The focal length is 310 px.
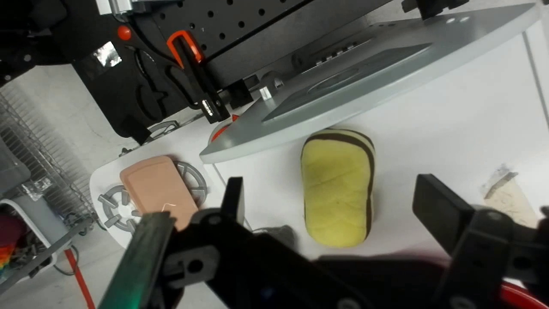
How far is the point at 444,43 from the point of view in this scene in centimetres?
20.1

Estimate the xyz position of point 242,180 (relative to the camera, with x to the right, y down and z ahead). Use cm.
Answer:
(-1.5, 1.3, 15.3)

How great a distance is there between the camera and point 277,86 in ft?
1.625

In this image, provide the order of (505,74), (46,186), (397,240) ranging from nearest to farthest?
(505,74)
(397,240)
(46,186)

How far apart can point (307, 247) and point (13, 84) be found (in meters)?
1.446

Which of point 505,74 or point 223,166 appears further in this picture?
point 223,166

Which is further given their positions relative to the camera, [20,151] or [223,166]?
[20,151]

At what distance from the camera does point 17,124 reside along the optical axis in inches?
47.32

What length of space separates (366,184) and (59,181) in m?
1.381

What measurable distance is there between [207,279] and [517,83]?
0.748 ft

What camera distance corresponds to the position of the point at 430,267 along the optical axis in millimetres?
95

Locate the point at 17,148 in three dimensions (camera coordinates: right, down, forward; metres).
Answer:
(-0.989, -0.021, 1.216)

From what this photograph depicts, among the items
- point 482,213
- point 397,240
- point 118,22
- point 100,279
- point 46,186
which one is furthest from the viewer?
point 100,279

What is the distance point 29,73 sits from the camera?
1.195 meters

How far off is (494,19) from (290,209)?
0.198 m

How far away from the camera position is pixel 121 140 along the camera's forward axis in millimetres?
1228

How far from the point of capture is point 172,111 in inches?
16.02

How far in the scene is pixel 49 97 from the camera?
3.983 feet

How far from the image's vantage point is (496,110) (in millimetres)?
217

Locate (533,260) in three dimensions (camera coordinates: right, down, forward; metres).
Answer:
(0.092, 0.038, 0.112)

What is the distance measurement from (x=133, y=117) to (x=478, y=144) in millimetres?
386

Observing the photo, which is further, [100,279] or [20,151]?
[100,279]

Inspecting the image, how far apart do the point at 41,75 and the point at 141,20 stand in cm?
110.3
